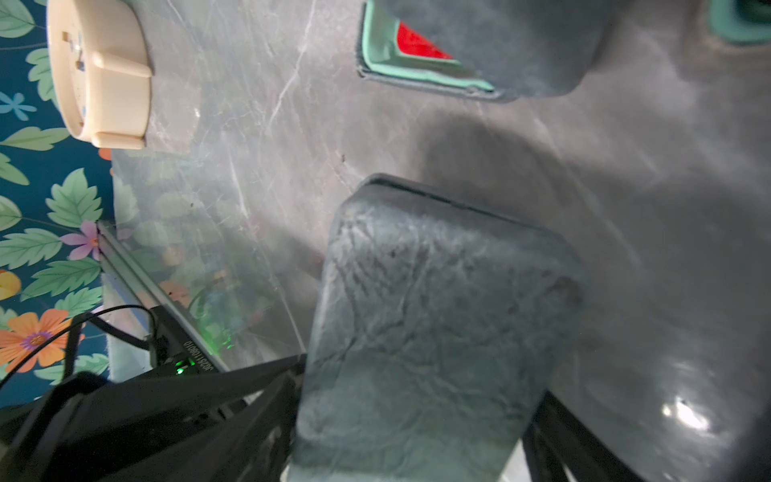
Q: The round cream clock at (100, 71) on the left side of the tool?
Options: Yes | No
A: Yes
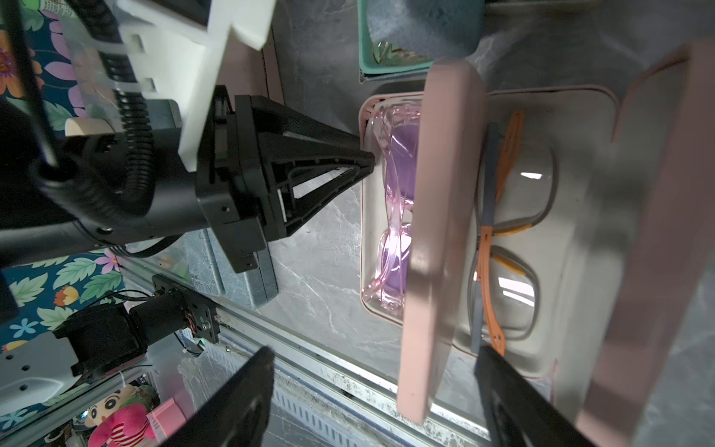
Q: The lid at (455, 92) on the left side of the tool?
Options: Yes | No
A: No
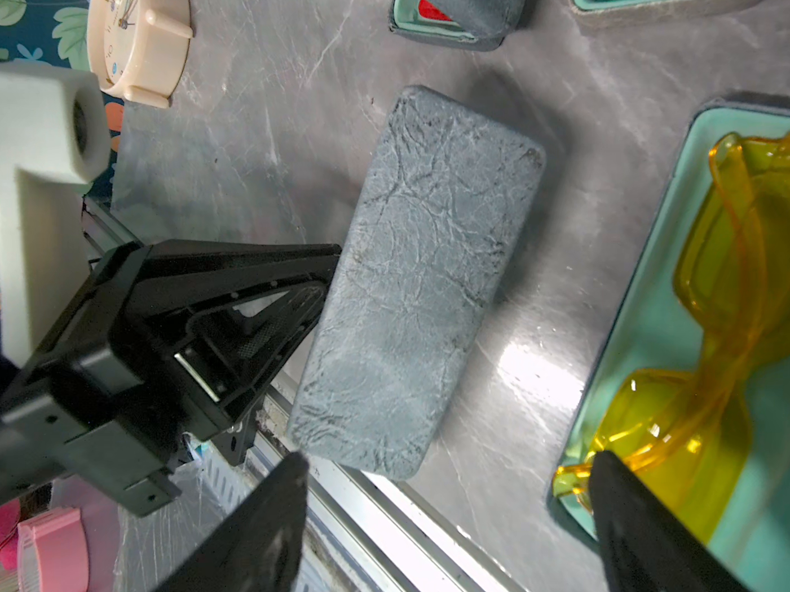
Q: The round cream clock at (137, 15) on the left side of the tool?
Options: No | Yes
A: Yes
